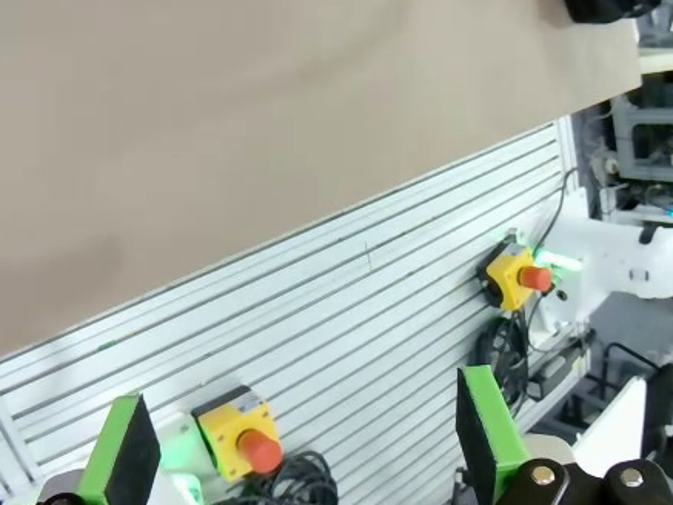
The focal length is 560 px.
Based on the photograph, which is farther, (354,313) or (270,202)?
(354,313)

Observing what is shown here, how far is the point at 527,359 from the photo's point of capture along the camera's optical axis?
0.941 m

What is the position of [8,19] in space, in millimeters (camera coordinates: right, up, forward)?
(-228, 164, 321)

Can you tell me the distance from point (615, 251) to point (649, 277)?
0.238 ft

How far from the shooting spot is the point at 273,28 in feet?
1.470

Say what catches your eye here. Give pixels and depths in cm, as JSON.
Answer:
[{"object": "white ribbed panel", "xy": [341, 305], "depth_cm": 71.7}]

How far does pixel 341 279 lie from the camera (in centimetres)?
71.0

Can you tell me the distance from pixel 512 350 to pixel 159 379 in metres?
0.600

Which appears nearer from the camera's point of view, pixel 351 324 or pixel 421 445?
pixel 351 324

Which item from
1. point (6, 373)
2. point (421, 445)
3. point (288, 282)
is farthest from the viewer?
point (421, 445)

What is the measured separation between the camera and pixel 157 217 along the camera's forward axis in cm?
41.5

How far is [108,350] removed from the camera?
1.786 ft

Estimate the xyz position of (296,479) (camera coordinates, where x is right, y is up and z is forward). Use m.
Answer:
(-0.049, -0.299, 0.694)

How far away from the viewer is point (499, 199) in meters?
0.877

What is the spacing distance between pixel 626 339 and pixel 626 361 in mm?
136

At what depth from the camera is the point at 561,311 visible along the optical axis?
944mm

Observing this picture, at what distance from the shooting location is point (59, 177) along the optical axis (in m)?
0.364

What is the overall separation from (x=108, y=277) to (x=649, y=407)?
272.3 centimetres
